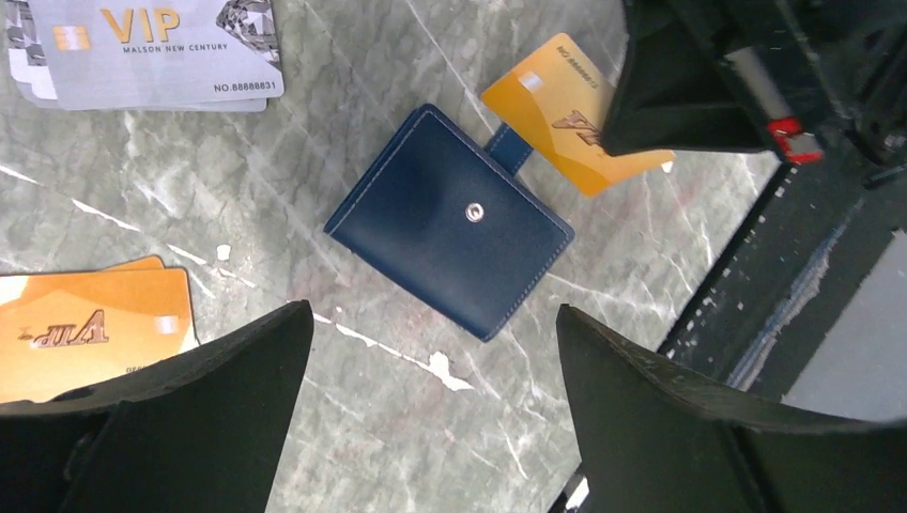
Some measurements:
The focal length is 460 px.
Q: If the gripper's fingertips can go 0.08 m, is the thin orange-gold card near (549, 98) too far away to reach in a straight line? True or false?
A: true
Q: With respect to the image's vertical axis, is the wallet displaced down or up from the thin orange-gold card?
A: down
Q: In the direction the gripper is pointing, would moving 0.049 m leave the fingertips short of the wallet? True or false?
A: true
